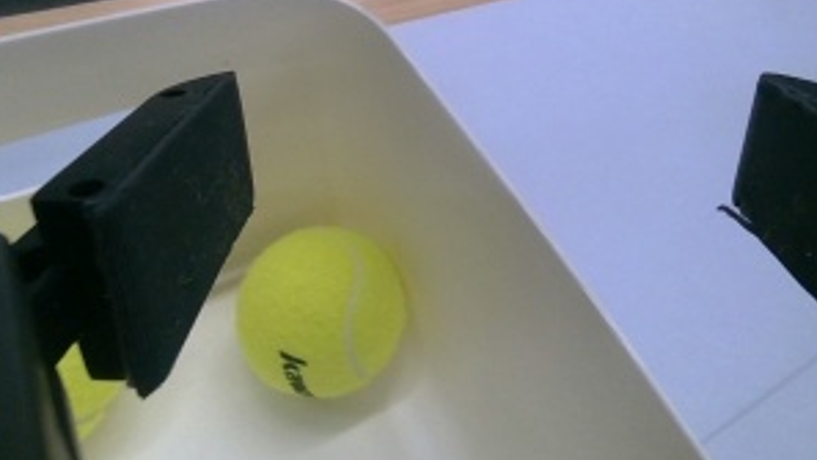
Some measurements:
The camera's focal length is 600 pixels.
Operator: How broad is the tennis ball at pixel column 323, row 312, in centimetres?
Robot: 6.8 cm.
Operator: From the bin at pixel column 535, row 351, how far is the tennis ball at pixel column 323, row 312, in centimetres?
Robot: 8.7 cm.
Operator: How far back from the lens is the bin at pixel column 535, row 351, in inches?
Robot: 7.0 in.
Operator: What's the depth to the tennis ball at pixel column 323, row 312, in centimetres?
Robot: 22.4 cm.
